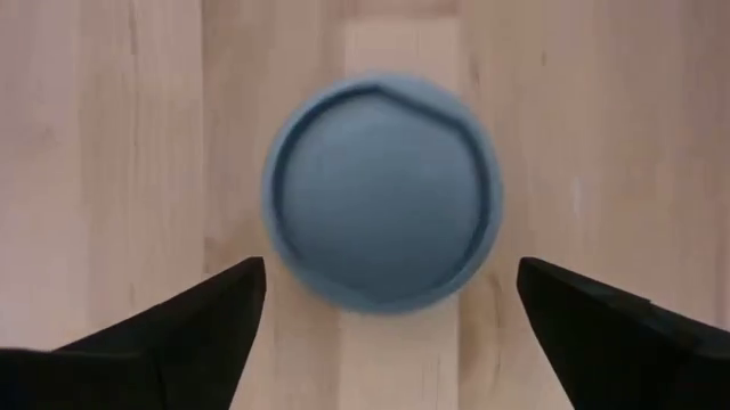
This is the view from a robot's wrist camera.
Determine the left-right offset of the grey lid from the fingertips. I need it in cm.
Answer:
left: 0.5 centimeters
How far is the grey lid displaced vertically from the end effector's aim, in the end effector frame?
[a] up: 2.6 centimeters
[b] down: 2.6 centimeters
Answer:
a
